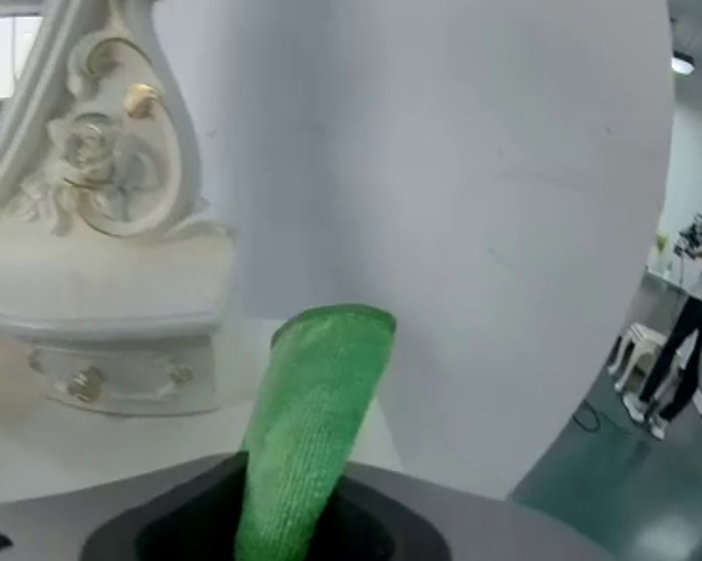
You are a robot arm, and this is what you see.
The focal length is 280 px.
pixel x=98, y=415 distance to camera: 14 cm
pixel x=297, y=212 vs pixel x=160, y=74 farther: pixel x=297, y=212
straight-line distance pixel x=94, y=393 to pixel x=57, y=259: 18 cm
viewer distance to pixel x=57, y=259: 19 cm
